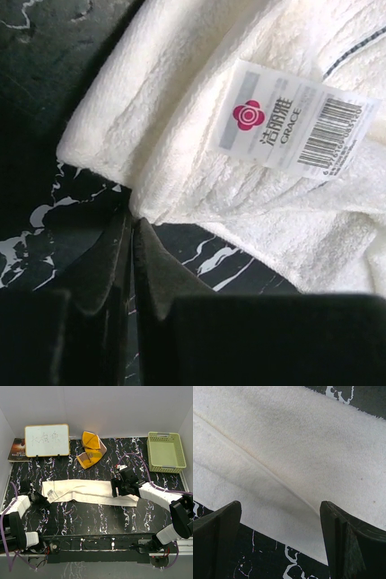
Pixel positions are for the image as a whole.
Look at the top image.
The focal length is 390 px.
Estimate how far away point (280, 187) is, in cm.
15.8
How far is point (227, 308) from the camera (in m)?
0.034
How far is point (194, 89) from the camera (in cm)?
12.3
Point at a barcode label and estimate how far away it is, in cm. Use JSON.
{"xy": [293, 122], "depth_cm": 14.2}
